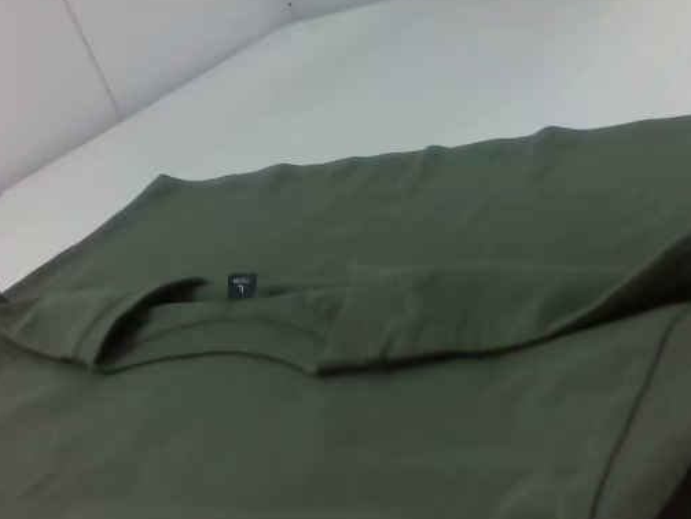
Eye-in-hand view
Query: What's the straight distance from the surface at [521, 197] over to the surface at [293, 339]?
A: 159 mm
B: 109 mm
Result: A
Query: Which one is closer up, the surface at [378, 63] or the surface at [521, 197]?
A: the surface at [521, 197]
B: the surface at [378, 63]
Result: A
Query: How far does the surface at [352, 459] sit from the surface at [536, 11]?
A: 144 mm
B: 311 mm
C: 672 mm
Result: C
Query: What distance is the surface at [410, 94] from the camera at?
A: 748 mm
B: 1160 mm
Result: A
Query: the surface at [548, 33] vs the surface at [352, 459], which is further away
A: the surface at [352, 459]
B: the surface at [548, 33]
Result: B
